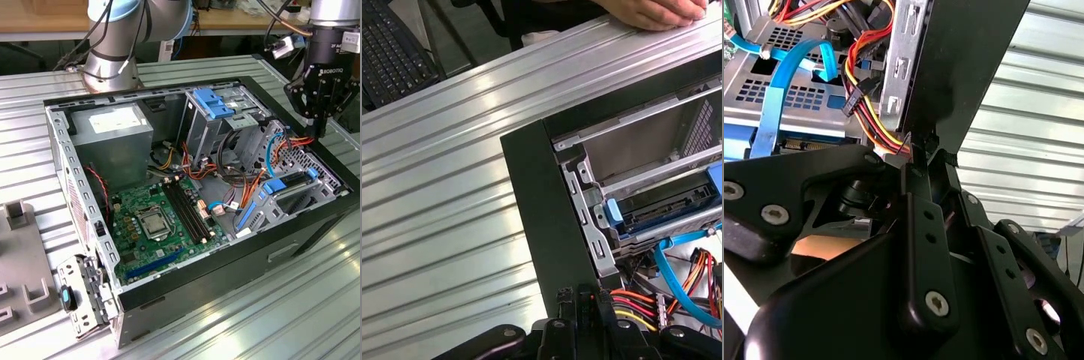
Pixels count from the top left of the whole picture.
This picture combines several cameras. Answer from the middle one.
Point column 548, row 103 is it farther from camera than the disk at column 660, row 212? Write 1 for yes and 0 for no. 1
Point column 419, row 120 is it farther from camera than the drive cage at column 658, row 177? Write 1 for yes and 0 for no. 1
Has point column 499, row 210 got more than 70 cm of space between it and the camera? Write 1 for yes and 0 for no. 0
